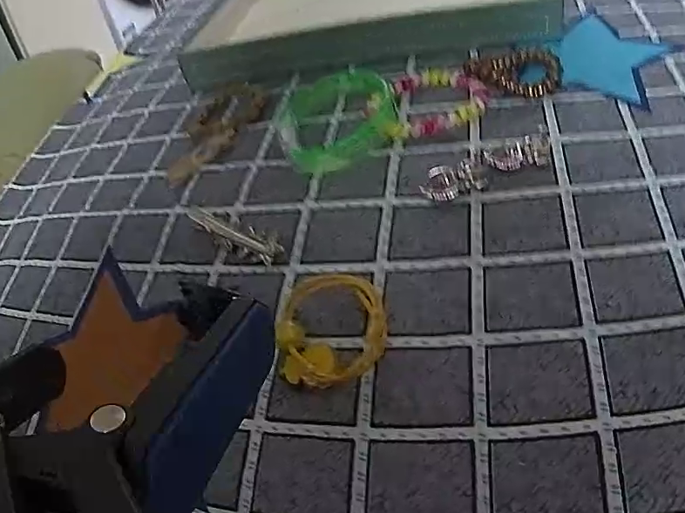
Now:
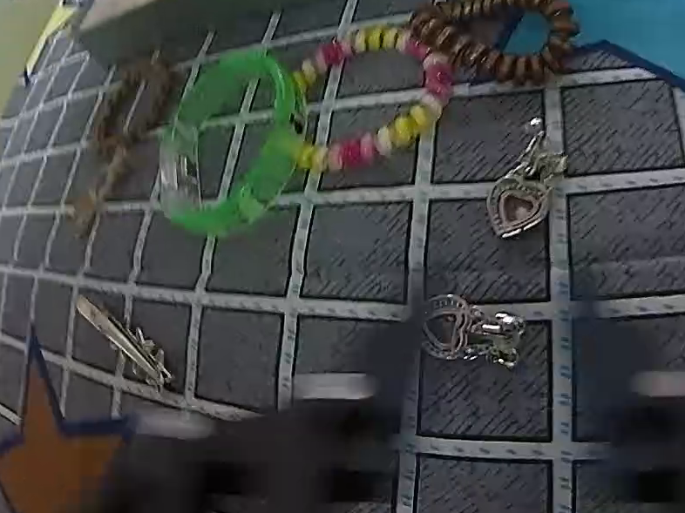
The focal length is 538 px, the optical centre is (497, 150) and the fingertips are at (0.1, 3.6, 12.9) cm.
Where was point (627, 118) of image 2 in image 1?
[593, 114]
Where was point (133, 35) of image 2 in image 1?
[227, 68]
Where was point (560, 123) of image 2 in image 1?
[554, 116]
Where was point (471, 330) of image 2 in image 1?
[512, 202]
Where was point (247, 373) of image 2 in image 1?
[351, 241]
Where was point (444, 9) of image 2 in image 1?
[479, 62]
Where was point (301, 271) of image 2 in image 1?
[394, 185]
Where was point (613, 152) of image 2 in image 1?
[587, 127]
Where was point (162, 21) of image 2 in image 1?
[254, 63]
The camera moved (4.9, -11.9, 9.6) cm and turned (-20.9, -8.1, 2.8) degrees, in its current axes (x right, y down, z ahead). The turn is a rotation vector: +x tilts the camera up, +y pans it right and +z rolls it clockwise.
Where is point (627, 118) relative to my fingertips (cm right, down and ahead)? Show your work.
Match in image 1: (593, 114)
Lens distortion: small
Corrected for the turn = (593, 114) rotated by (20.9, 8.1, -2.8) degrees = (682, -112)
Disparity in y = -112 − 118 = -230 px
Pixels from centre = -112 − 150 = -262 px
Depth = (focal length × move down − pixels from centre × move ahead) ÷ disparity = (538 × (-11.9) − (-262) × 9.6) ÷ (-230) = (-6402.2 − (-2515.2)) ÷ (-230) = -3887 ÷ (-230) = 16.9 cm
Right of the camera = (x − centre x) × depth ÷ focal length = (627 − 497) × 16.9 ÷ 538 = 4.1 cm
Down from the camera = (y − centre y) × depth ÷ focal length = (118 − 150) × 16.9 ÷ 538 = -1.0 cm
From the fingertips = (right, down, depth) − fingertips = (4.1, -1.0, 16.9) − (0.1, 3.6, 12.9) = (4.0, -4.6, 4.0) cm
If I closed now, would that point be between the fingertips? no
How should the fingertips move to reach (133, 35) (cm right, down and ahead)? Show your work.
Match in image 1: (227, 68)
Lens distortion: too large to triangulate
Depth by eye ≈ 23.8 cm
Right of the camera ≈ -19.8 cm
Down from the camera ≈ -6.3 cm
From the fingertips = (right, down, depth) − fingertips = (-19.8, -6.3, 23.8) − (0.1, 3.6, 12.9) = (-19.9, -9.9, 10.9) cm
If I closed now, would that point be between the fingertips? no
